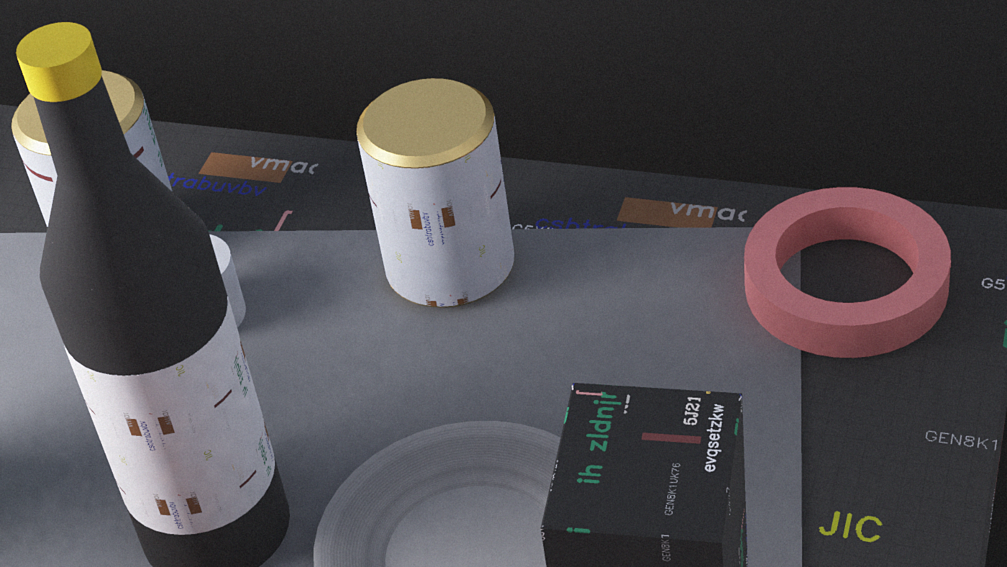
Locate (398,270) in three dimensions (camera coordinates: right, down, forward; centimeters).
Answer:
(-5.8, -0.7, 103.6)

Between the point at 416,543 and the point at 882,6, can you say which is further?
the point at 882,6

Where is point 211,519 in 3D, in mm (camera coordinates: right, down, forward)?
(-139, 112, 891)

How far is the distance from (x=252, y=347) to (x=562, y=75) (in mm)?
472

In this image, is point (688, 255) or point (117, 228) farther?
point (688, 255)

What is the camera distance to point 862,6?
4.295ft

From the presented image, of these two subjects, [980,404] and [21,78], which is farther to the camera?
[21,78]

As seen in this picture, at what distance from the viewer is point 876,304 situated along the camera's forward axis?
979mm

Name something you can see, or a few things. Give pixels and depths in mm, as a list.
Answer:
- can (437, 191): 984 mm
- bottle (149, 329): 804 mm

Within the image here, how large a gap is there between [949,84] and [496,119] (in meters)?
0.355

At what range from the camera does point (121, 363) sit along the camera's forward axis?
2.675ft

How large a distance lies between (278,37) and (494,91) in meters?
0.179

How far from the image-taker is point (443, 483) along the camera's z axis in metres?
0.946

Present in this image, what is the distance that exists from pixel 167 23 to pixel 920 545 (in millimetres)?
843

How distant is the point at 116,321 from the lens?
0.797 m

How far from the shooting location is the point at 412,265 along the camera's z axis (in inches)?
40.35

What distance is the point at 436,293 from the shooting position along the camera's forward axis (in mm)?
1035

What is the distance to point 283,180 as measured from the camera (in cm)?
114.8
